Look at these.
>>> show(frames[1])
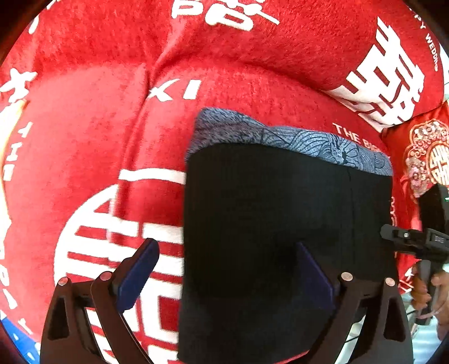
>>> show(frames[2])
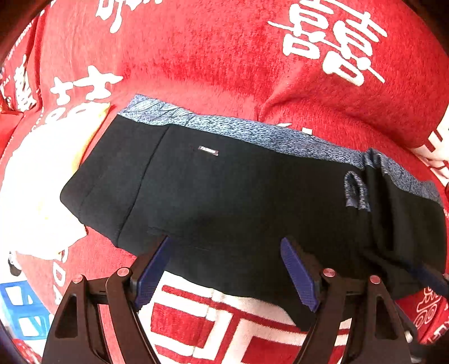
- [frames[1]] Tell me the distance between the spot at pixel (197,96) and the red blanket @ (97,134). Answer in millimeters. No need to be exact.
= 144
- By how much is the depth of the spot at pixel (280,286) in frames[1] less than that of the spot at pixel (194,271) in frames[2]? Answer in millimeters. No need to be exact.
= 52
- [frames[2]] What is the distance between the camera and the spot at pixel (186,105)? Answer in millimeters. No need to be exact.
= 266
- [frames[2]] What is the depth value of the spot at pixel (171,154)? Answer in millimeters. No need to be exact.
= 201
